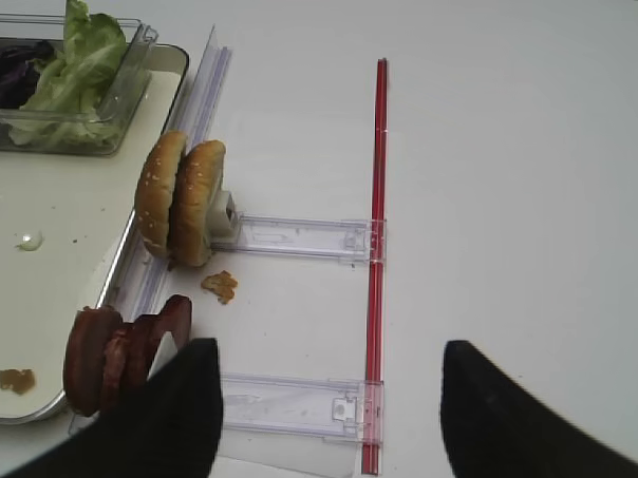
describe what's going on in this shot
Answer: A wrist or gripper camera looks down at a pale work surface with food pieces gathered on the left and two dark gripper fingers at the bottom. There are bun-like pieces, dark reddish-brown rounds and a clear container of greens, next to clear plastic strips and a thin red strip. The right side of the surface is mostly empty.
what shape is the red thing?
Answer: long, thin and straight
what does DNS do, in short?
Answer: turns domain names into IP addresses
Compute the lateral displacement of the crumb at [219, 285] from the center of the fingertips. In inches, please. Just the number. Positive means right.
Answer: -2.8
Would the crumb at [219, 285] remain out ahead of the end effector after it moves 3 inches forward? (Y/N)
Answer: Y
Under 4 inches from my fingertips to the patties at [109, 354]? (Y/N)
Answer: N
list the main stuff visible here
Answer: buns, brown rounds, leafy greens, clear container, light tray, clear plastic strips, red strip, gripper fingers
